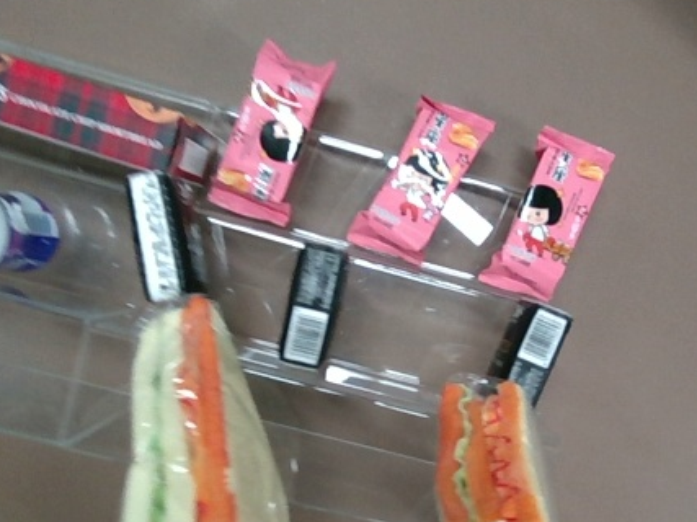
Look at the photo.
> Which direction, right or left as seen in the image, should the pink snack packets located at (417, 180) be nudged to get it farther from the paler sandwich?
Right.
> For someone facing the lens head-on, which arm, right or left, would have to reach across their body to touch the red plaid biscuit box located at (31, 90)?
Left.
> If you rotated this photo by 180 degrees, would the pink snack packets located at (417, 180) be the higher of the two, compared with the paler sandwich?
No.
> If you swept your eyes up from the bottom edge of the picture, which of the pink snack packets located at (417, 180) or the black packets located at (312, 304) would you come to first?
The black packets.
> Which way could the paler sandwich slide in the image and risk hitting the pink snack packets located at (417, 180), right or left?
Right.
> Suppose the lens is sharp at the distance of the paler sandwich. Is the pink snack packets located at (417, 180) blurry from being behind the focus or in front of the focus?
Behind the focus.
